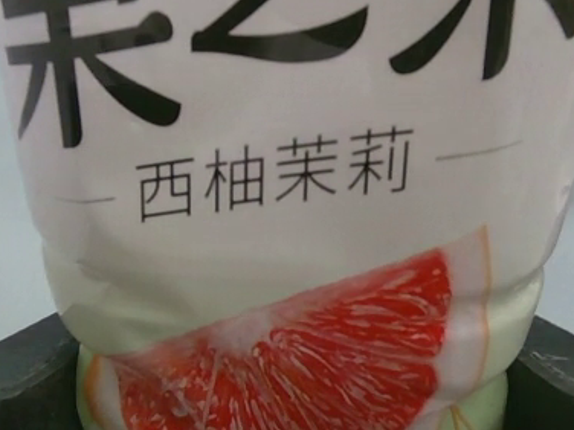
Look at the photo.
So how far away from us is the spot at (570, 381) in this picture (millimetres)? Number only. 73
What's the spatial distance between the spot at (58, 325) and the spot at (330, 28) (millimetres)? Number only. 69
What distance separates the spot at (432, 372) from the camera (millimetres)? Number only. 72
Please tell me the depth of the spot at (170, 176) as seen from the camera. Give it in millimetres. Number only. 68
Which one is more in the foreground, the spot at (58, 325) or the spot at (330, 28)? spot at (330, 28)
